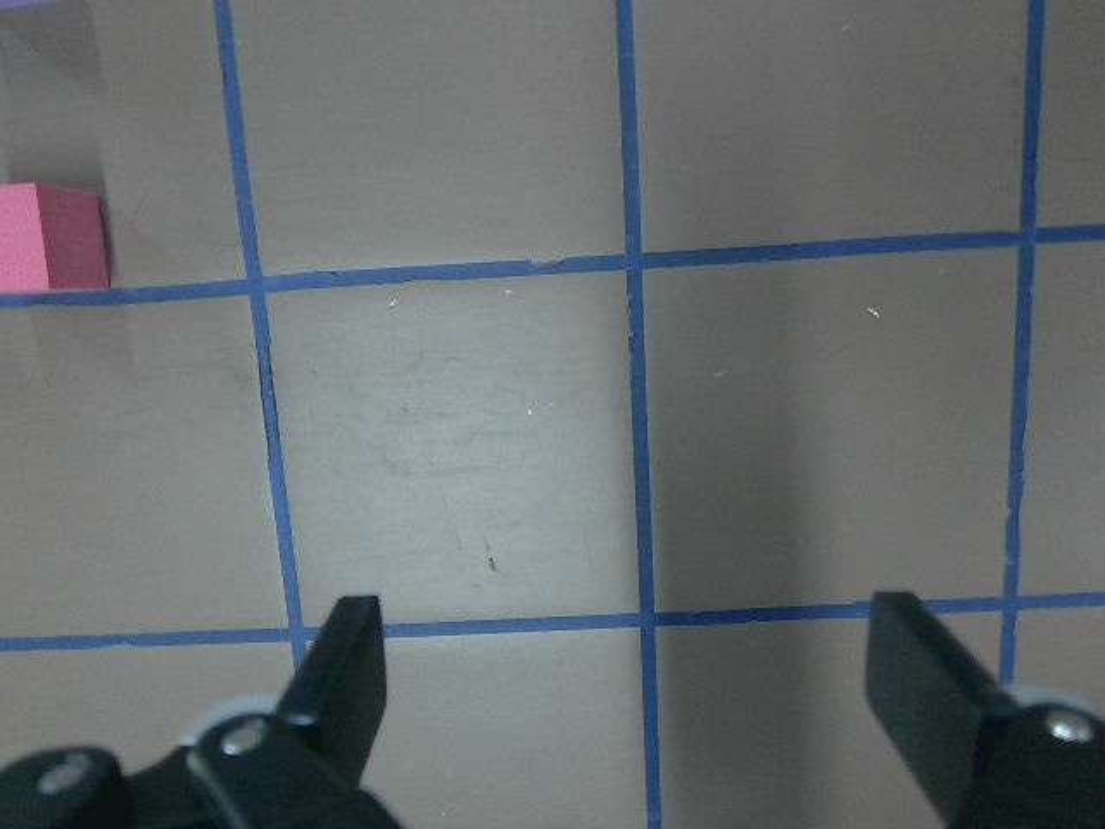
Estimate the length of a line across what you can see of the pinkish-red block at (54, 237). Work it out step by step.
True size: about 5.9 cm
Edge pixels: (54, 187), (54, 289)
Size in the image = 289 - 187 = 102 px
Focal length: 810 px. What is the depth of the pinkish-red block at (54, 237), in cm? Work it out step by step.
Depth = focal length * true size / size in the image = 810 * 5.9 / 102 = 46.9 cm
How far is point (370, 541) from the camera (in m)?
0.541
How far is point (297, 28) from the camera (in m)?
0.480
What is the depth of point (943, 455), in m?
0.519
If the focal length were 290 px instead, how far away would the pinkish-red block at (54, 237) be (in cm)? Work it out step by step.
Depth = focal length * true size / size in the image = 290 * 5.9 / 102 = 16.8 cm
